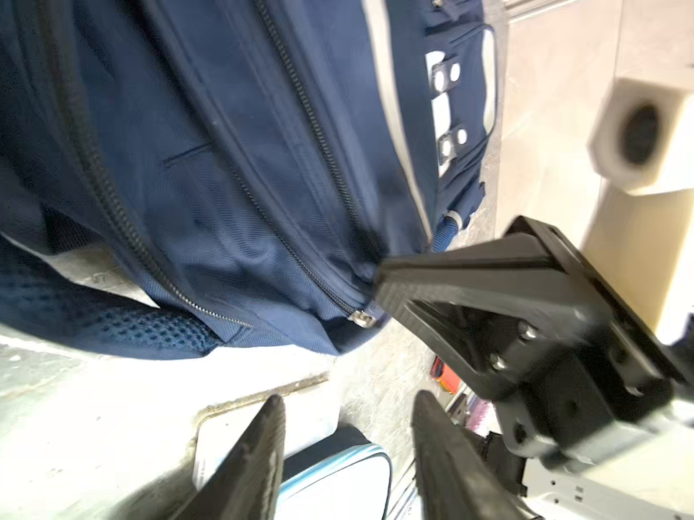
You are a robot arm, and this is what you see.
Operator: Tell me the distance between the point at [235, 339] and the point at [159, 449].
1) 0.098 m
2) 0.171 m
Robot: 1
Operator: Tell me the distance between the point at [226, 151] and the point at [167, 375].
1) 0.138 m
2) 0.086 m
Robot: 1
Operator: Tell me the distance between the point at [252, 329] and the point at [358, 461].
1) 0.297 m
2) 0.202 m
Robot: 2
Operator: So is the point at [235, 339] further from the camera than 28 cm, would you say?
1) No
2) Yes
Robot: 1
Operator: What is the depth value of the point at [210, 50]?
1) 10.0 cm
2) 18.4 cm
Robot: 1
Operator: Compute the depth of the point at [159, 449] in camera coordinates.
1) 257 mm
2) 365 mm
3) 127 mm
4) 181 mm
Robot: 4
